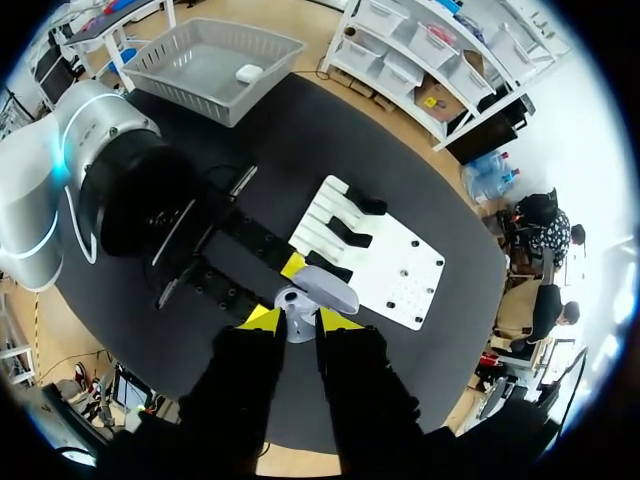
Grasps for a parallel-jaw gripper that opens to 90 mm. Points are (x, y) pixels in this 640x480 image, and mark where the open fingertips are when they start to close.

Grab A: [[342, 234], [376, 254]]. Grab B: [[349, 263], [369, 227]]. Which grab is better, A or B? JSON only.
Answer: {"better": "B", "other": "slips"}

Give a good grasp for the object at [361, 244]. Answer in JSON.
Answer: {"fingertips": [[337, 246], [350, 223]]}

